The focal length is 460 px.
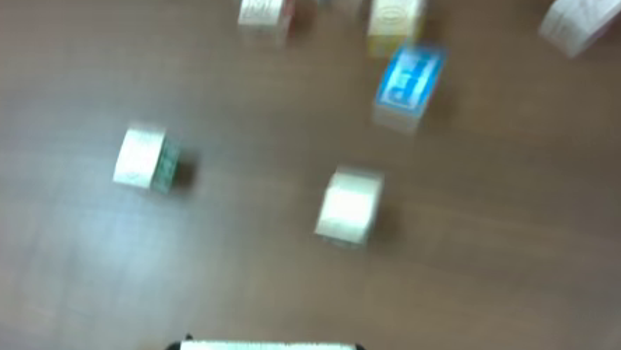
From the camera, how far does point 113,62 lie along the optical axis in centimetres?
37.0

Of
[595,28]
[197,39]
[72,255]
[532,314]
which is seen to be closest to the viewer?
[532,314]

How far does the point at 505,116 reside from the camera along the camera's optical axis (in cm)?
31.1

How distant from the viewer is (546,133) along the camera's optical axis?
0.305 m

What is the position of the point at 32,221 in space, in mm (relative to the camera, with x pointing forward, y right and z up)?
(336, -219, -37)

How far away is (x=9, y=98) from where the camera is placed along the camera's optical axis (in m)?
0.375

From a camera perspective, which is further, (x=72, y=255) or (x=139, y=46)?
(x=139, y=46)

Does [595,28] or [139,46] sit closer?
[595,28]

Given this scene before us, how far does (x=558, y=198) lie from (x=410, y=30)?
143 mm

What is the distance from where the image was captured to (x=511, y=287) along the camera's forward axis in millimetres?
280

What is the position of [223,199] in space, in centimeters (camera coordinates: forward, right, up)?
(32.0, -6.3, -1.8)

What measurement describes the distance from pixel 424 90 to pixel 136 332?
0.821 feet

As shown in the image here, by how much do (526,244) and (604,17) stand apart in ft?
0.477

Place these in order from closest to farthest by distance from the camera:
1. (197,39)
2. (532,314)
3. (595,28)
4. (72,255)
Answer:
(532,314)
(595,28)
(72,255)
(197,39)

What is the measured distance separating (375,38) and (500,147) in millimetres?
114

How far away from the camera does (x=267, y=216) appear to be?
0.313 m

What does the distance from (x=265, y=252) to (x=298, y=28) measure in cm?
17.2

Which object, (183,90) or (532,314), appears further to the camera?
(183,90)

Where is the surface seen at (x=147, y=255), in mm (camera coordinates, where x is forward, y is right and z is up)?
(316, -118, -58)

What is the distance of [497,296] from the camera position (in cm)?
27.9

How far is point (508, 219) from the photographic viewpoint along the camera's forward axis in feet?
0.957

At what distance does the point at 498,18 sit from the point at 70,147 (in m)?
0.335

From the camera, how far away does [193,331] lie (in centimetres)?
29.5
